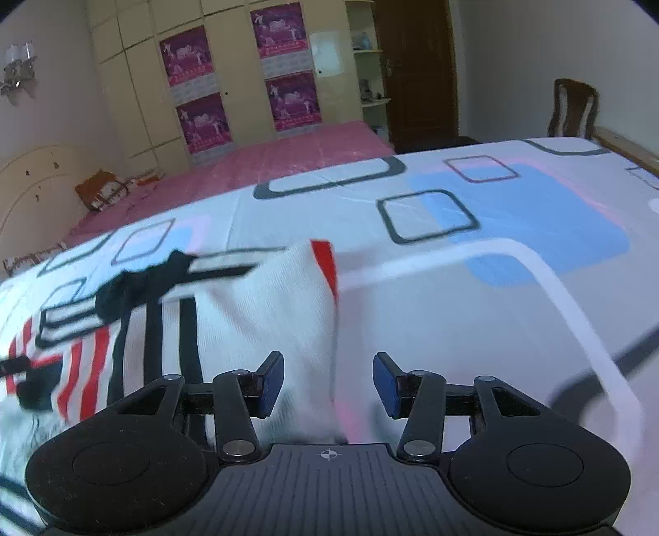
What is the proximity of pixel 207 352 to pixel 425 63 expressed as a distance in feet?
10.564

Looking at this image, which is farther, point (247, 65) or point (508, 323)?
point (247, 65)

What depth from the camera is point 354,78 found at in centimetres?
204.4

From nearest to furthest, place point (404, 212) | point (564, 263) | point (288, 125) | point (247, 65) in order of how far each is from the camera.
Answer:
point (564, 263) → point (404, 212) → point (247, 65) → point (288, 125)

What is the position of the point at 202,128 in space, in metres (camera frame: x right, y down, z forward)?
(-1.004, -1.229, 2.064)

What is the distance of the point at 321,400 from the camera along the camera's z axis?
0.180 metres

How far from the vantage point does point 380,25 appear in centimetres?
204.5

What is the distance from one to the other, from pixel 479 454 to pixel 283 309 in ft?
0.685

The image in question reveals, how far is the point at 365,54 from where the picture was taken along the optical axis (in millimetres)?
2146

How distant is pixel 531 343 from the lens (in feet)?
0.618

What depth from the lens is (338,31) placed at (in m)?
1.766

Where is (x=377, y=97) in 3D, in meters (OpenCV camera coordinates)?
(0.439, -1.723, 2.446)

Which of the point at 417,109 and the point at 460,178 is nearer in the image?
the point at 460,178

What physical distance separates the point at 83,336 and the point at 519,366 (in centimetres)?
42.3

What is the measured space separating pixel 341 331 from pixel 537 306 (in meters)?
0.163

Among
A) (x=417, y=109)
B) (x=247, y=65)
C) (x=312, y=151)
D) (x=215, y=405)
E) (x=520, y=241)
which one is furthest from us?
(x=417, y=109)

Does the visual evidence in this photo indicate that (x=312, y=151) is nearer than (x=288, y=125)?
Yes

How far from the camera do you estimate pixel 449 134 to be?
2.847 meters

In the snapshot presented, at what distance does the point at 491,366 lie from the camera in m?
0.183

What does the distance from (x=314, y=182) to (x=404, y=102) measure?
2.744 m

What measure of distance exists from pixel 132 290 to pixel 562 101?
95.95 inches

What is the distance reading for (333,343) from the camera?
22.0 centimetres

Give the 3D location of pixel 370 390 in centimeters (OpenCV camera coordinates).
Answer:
(2.5, 6.7, 18.8)
